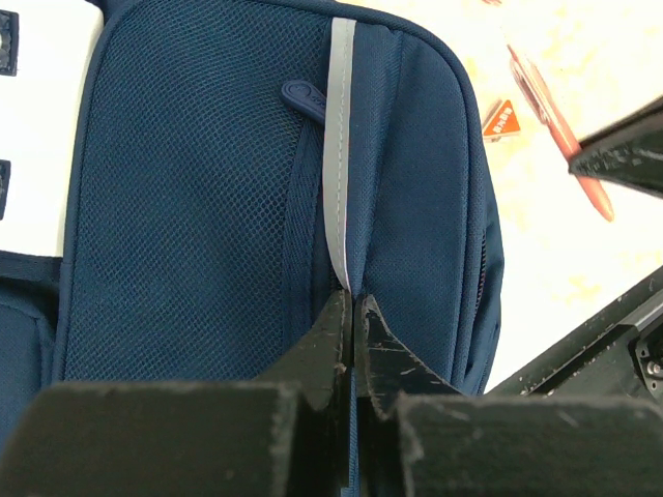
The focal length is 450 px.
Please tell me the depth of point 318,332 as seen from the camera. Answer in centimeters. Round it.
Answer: It's roughly 10 cm from the lens.
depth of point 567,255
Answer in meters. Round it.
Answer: The camera is 0.44 m from point 567,255.
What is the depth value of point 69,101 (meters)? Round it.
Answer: That's 0.19 m.
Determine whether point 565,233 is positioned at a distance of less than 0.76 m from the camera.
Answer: yes
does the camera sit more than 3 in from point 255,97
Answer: yes
